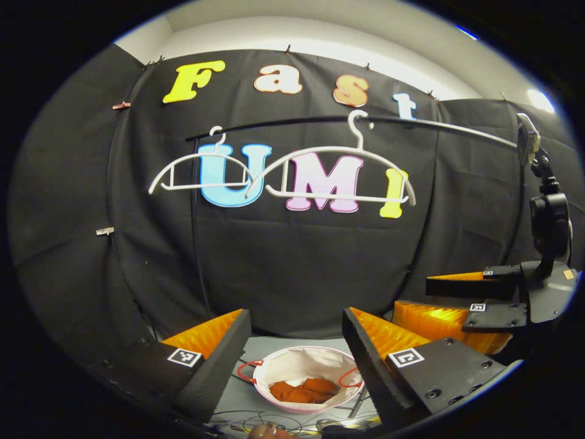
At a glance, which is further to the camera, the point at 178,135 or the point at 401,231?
the point at 401,231

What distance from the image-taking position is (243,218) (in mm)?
836

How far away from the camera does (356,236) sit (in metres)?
0.904

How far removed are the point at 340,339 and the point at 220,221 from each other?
1137 millimetres

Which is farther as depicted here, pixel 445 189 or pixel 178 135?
pixel 445 189

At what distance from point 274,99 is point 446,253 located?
129.2 cm

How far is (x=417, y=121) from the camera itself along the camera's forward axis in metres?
0.240

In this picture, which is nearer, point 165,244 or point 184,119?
point 184,119

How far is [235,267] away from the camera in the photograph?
2.879 feet

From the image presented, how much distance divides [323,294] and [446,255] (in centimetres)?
75.2

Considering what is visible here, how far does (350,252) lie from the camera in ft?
3.018

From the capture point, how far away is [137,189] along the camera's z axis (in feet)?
2.388

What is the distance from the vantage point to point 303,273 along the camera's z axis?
3.034ft

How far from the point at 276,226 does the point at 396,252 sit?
674mm

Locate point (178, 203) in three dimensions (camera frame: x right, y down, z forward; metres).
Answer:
(-0.523, -0.086, 0.786)

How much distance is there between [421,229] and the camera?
0.952 metres

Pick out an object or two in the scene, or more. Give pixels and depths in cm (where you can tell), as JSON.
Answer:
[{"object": "white laundry hamper", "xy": [298, 365]}, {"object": "orange-brown garment", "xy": [303, 390]}, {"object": "dark rail", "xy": [425, 123], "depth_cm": 23.3}]

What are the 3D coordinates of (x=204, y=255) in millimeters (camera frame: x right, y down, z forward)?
(-419, 190, 845)
